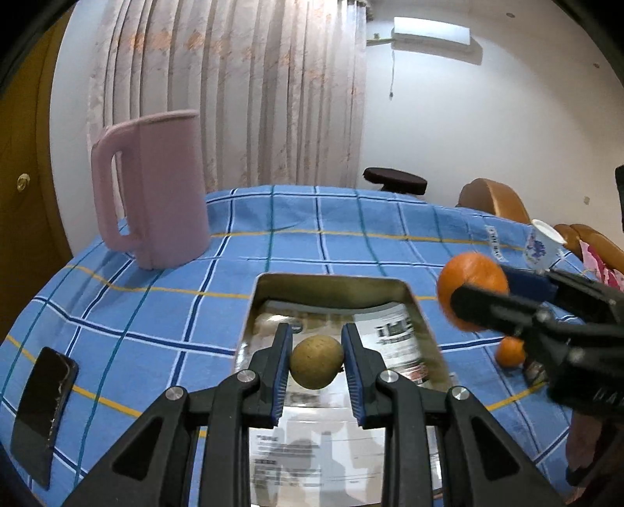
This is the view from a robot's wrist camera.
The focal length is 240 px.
range the worktop near (304,242) to the small brown fruit near (317,367) = 11.4 inches.
the small brown fruit near (317,367) distance from lens = 3.9 inches.
closer: pixel (229,342) or pixel (288,386) = Pixel (288,386).
distance camera to the worktop near (304,242) = 14.7 inches.
dist pixel (408,135) to pixel (288,386) = 105.9 inches.
range to pixel (433,256) = 14.6 inches.
dist pixel (229,342) to pixel (180,233) = 7.2 inches.
